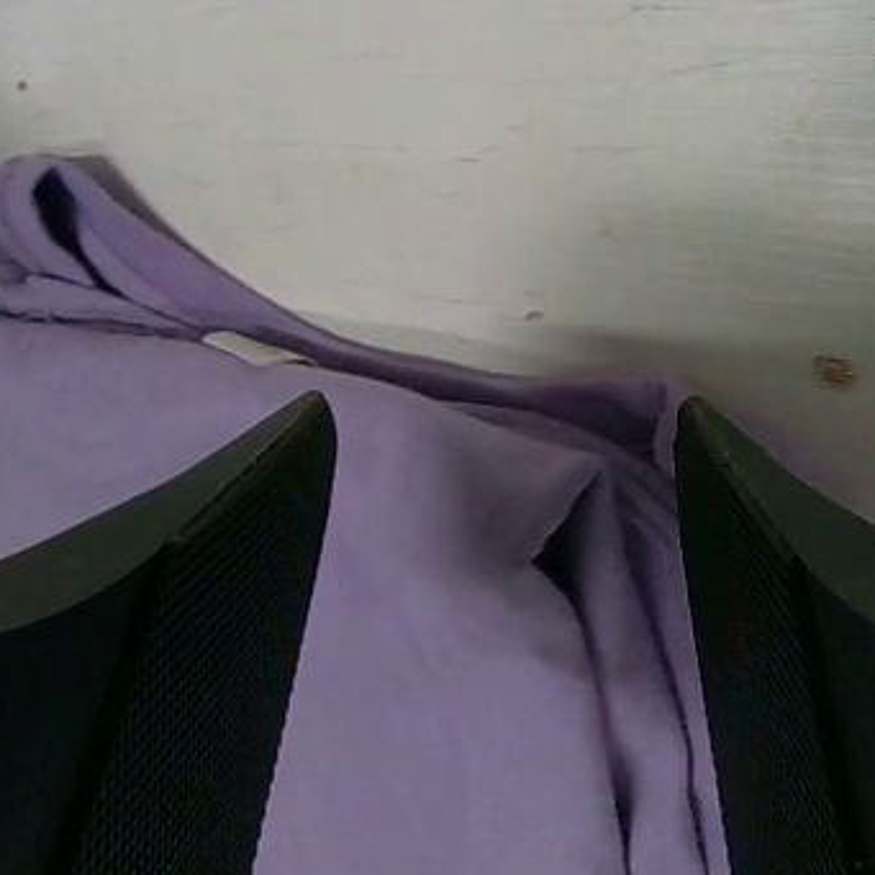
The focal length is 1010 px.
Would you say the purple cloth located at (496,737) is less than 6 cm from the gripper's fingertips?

no

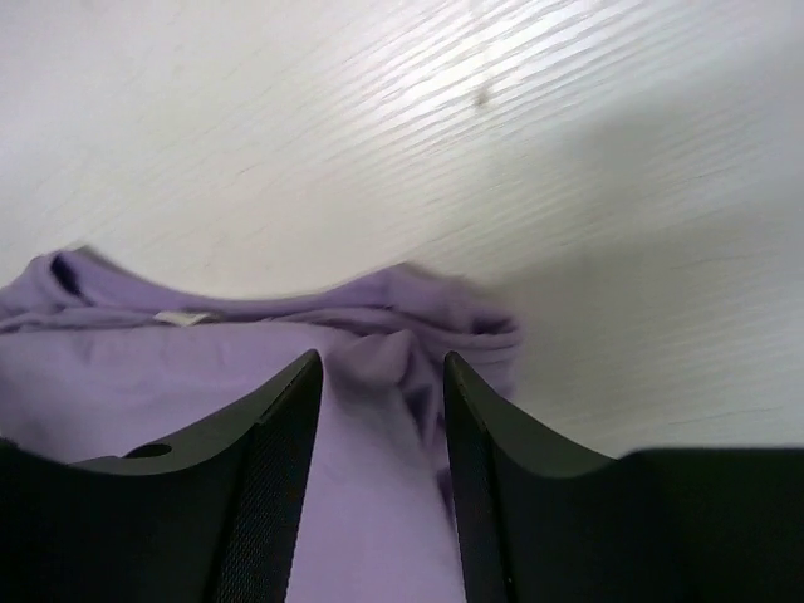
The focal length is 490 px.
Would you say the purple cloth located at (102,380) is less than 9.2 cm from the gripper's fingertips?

no

